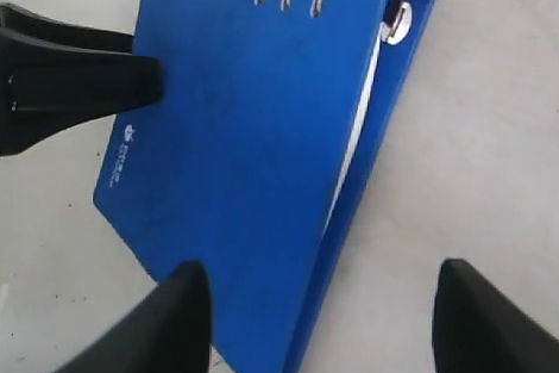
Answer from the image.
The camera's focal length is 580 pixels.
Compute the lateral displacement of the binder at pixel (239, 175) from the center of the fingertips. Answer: Estimate: 1.2 in left.
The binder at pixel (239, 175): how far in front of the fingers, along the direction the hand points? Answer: About 4.1 in, forward only.
